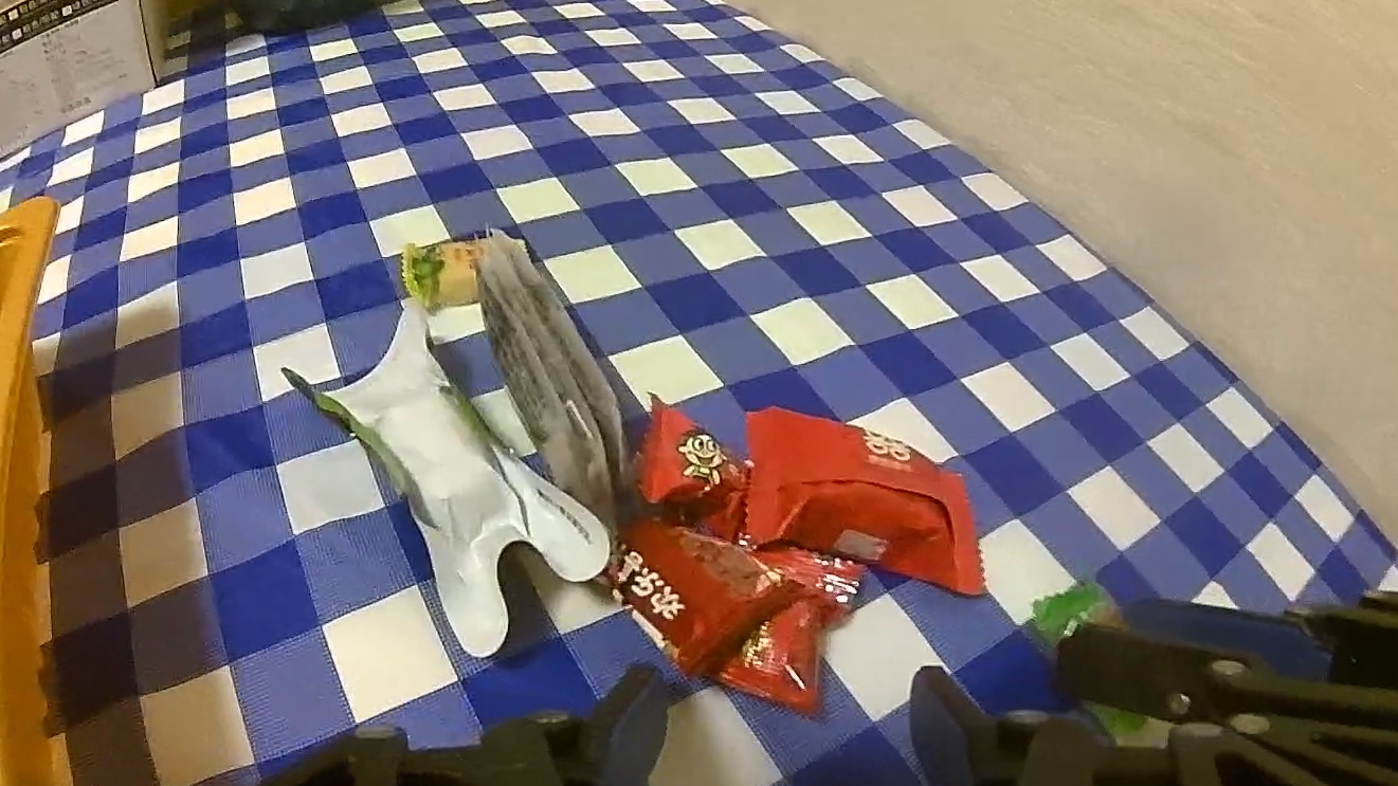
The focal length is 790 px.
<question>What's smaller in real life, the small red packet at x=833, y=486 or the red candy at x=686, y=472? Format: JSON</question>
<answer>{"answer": "red candy"}</answer>
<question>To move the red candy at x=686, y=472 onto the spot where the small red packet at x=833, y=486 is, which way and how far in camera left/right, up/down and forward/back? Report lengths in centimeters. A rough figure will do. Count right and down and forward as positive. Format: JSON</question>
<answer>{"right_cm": 4, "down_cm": 0, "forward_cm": 1}</answer>
